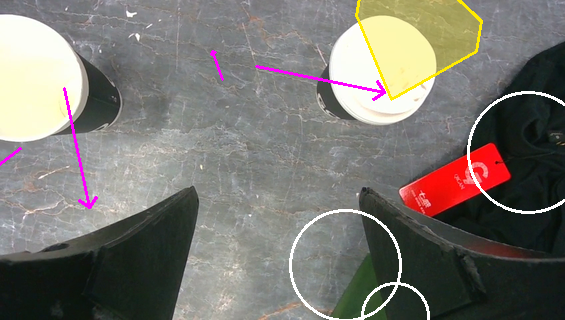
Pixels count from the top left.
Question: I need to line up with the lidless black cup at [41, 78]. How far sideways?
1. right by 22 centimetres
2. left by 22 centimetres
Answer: 2.

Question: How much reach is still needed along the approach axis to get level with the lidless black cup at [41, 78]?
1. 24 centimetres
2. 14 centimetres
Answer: 2.

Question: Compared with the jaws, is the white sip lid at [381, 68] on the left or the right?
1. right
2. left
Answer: 1.

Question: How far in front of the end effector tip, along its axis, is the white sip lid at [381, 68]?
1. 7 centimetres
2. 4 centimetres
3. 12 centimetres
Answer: 3.

